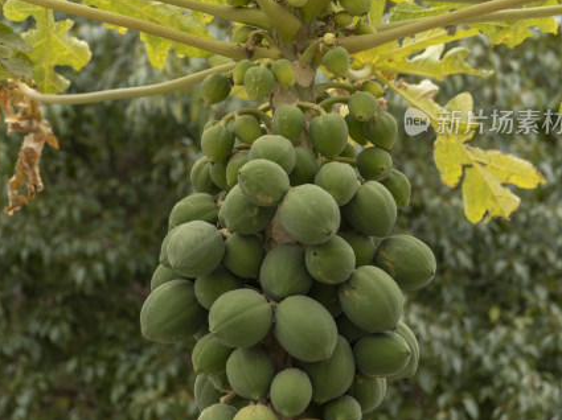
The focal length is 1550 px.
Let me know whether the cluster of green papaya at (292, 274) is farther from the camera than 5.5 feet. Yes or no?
yes

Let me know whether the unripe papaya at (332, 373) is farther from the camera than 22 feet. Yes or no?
no

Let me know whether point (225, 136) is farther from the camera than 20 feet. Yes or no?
no

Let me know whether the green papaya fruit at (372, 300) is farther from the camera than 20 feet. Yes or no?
no

